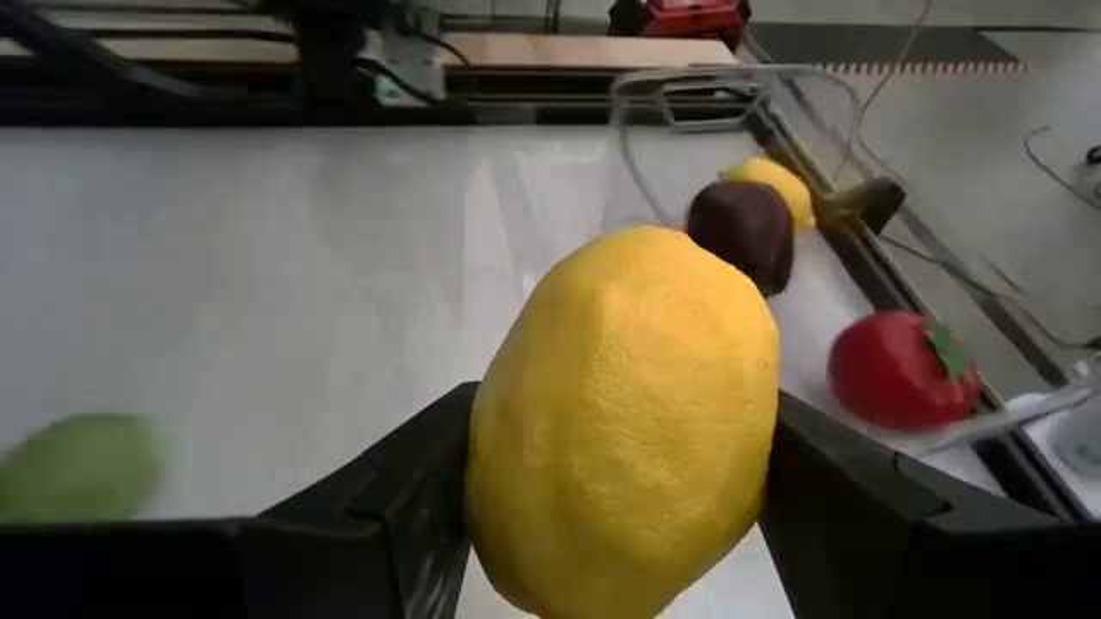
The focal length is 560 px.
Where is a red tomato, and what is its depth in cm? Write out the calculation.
Position in the image: (904, 377)
Endpoints: (904, 312), (904, 430)
Apparent span = 430 - 312 = 118 px
Physical span ~ 5.8 cm
Depth = focal length * physical span / apparent span = 560 * 5.8 / 118 = 27.5 cm
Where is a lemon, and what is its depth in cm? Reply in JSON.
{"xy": [625, 418], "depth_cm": 7.5}
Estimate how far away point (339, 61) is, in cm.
40.4
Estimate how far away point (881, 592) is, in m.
0.066
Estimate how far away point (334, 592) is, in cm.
5.1
